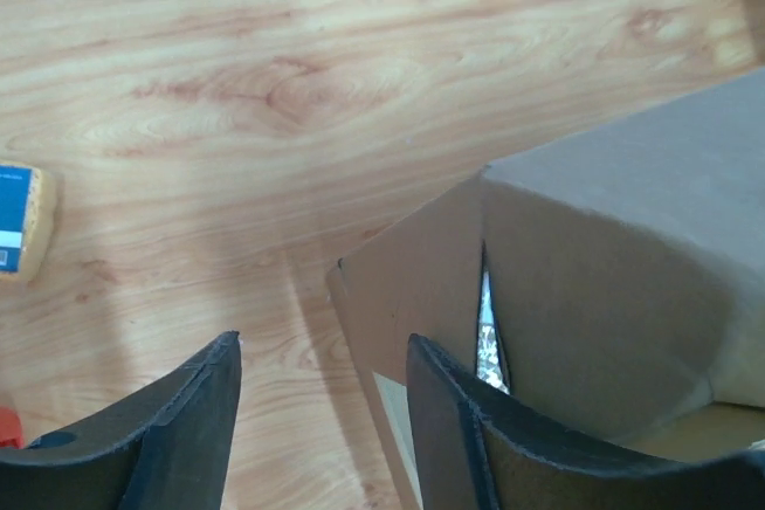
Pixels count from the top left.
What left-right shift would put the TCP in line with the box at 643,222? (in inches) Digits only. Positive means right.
2.1
